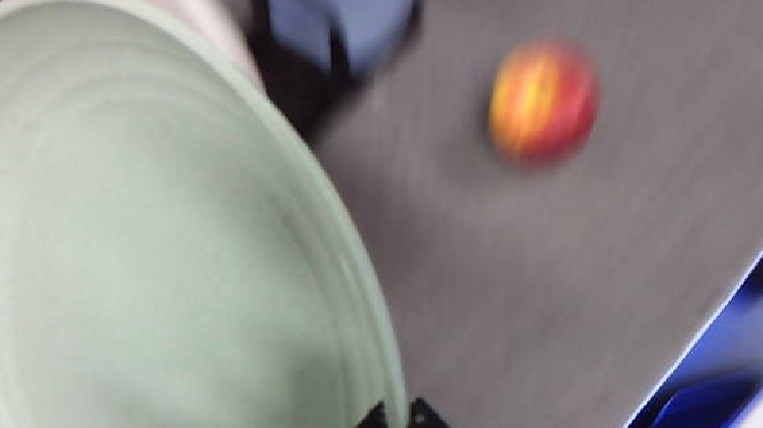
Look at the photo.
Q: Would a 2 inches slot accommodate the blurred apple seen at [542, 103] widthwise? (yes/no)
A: no
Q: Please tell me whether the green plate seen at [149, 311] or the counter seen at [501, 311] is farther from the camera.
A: the counter
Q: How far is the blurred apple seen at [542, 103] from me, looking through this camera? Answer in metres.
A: about 0.436 metres
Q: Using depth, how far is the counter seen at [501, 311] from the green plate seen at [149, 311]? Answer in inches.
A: about 11.9 inches
